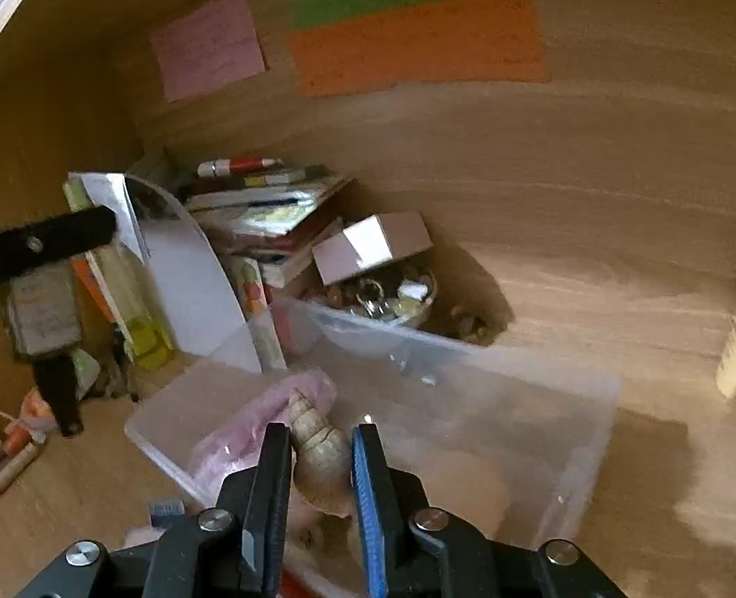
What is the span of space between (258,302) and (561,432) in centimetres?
24.8

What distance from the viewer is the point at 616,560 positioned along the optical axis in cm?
17.6

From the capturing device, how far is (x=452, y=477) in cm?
18.9

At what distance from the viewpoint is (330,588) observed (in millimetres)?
135

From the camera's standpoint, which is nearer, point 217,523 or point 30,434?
point 217,523

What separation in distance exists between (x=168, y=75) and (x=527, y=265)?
402 millimetres

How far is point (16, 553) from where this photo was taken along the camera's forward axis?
0.213 metres

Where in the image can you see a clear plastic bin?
(462, 400)

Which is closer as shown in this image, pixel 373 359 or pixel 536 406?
pixel 536 406

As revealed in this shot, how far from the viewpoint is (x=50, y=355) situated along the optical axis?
0.134 meters

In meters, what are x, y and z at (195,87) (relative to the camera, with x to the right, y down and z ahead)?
(-0.170, -0.222, 0.376)

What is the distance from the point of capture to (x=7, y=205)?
12.36 inches

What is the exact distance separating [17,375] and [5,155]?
239 mm

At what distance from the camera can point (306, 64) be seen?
319mm

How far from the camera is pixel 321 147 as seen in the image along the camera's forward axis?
1.189 feet

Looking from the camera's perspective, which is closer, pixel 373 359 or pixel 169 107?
pixel 373 359

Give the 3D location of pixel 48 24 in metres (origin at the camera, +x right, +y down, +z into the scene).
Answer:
(-0.212, -0.202, 0.189)

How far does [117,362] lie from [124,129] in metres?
0.281

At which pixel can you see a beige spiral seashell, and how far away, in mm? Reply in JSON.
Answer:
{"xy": [320, 452], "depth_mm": 112}
